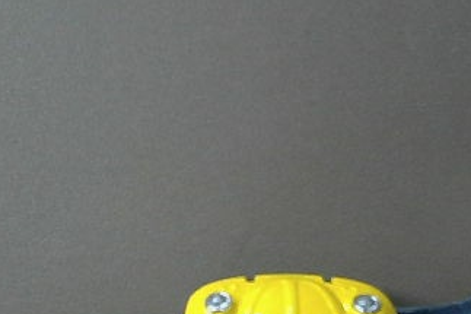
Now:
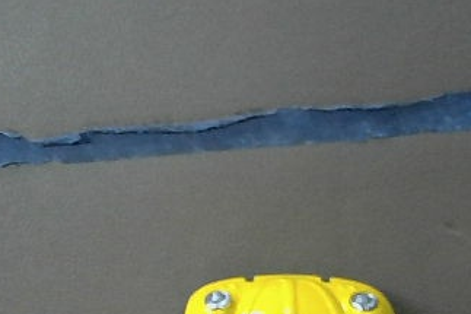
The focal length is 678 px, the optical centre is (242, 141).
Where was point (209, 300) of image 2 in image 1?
moved
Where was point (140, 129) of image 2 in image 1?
out of view
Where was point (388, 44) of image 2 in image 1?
[417, 245]
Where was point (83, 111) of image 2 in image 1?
[108, 313]
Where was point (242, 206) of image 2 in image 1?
out of view
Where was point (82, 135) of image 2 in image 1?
out of view
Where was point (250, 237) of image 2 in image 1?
out of view
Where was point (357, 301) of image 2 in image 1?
moved
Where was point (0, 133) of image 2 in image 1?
out of view
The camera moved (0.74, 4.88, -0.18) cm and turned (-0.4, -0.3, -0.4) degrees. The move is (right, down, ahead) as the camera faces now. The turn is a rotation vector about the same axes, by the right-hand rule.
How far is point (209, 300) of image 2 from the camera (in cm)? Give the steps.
Same point in image 1: it moved, so can't triangulate
Estimated depth: about 14.2 cm
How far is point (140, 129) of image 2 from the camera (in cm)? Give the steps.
Same point in image 1: out of view, so can't triangulate
Estimated depth: about 17.0 cm
